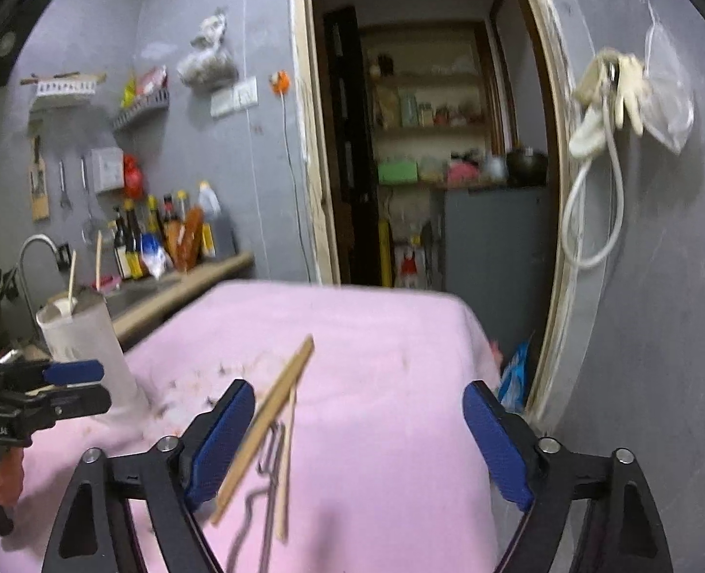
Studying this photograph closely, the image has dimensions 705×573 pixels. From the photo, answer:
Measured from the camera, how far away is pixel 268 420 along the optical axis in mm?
237

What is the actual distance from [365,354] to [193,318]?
1.023 ft

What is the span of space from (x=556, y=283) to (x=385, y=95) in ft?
5.45

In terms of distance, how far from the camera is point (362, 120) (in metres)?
1.43

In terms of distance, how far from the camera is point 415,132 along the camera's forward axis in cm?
181.3

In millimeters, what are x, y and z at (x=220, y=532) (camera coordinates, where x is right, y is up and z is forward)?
(-89, -161, 133)

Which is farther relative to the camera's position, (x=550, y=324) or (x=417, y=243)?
(x=417, y=243)

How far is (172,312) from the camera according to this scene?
0.59 metres

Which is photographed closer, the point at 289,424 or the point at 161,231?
the point at 289,424

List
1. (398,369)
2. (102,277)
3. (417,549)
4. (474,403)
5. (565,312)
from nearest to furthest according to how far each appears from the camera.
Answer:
(474,403), (417,549), (398,369), (565,312), (102,277)

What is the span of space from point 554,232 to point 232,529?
0.95 metres

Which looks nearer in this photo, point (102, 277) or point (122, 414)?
point (122, 414)

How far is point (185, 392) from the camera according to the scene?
27.8 cm

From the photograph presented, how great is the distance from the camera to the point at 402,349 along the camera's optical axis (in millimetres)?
323

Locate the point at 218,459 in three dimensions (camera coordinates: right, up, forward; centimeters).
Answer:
(-3.9, -4.9, 6.9)

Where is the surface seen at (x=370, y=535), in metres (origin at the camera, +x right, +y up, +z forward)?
(0.010, -0.145, 0.130)

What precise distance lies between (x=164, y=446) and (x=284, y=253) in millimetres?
840

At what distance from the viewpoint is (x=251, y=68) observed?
0.68 m

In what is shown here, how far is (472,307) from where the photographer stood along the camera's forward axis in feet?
3.83

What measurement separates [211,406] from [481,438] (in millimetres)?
260

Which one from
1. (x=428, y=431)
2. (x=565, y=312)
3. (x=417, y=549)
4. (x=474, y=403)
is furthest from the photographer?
(x=565, y=312)

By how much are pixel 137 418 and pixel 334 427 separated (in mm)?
216

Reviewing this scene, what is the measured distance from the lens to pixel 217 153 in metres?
0.80
